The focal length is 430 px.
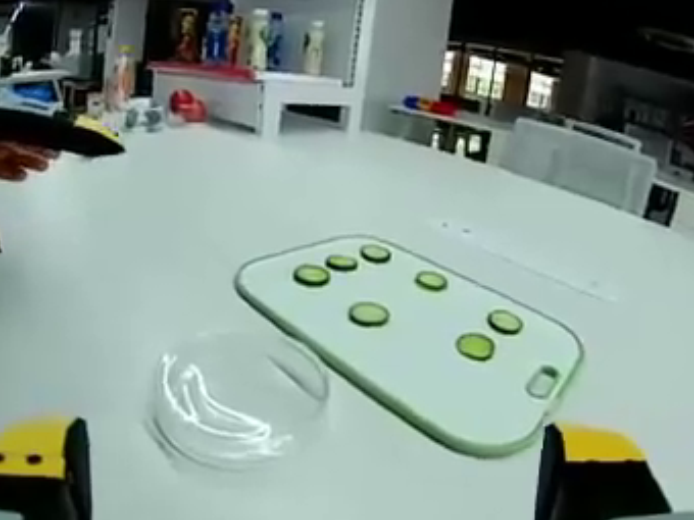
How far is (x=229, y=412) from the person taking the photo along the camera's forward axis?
0.782 feet

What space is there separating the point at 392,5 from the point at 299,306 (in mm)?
3013

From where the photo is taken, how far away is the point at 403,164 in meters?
0.956

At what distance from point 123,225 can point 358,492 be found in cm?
39.7

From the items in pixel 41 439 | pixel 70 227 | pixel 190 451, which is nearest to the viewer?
pixel 41 439

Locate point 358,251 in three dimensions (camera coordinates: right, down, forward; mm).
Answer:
(12, -9, 463)

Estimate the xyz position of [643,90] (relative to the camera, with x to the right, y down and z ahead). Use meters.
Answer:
(3.657, -1.913, 4.000)

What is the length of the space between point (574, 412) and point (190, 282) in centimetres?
33.2

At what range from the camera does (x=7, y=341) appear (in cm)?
23.6

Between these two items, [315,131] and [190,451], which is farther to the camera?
[315,131]

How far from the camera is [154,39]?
5.095 m

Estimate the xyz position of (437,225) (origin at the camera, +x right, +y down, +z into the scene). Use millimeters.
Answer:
(128, -47, 596)

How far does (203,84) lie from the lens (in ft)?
3.795

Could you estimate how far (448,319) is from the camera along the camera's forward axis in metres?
0.363

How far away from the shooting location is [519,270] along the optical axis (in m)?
0.489

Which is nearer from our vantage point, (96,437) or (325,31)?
(96,437)

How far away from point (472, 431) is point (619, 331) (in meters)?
0.246

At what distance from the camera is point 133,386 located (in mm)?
239

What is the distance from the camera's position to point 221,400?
0.246 meters

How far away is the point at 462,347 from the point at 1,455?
1.009ft

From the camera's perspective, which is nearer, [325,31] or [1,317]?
[1,317]

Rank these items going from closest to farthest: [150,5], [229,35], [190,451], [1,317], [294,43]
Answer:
1. [190,451]
2. [1,317]
3. [229,35]
4. [294,43]
5. [150,5]

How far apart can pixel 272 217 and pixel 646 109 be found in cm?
541.3
